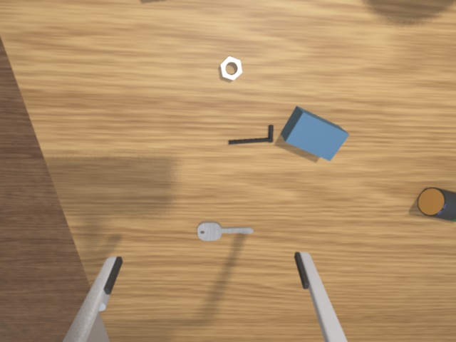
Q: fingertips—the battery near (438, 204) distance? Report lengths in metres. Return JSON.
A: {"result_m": 0.204}
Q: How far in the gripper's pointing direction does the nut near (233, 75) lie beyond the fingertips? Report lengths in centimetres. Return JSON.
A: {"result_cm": 8.5}
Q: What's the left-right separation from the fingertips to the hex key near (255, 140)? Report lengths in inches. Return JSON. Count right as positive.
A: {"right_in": 1.4}
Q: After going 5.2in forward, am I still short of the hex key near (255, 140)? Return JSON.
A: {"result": false}
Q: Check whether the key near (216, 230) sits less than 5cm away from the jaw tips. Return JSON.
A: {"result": false}
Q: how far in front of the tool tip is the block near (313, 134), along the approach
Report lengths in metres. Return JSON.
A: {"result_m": 0.072}
